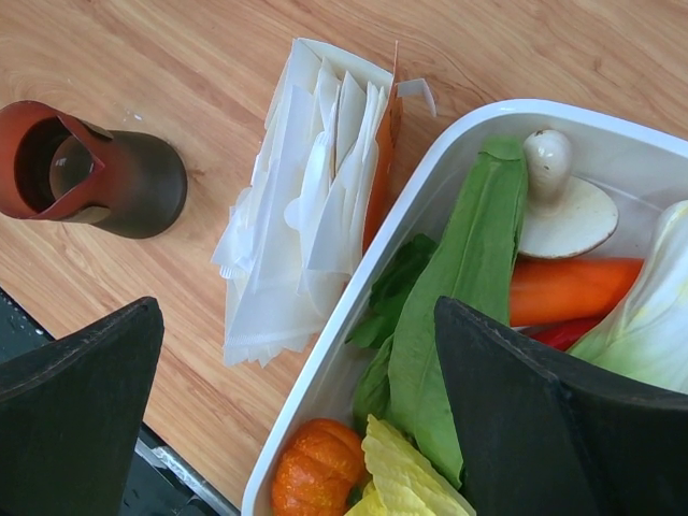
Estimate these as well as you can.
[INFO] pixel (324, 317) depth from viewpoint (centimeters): 33
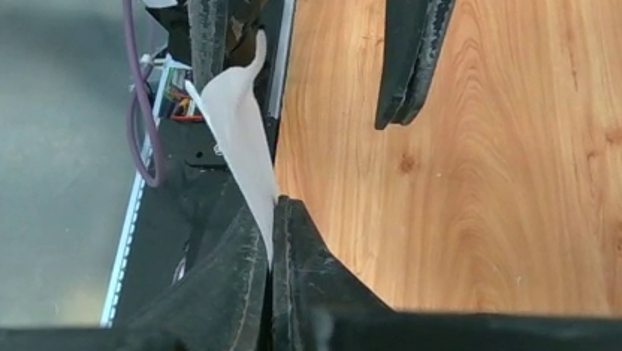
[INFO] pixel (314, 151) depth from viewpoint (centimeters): 57
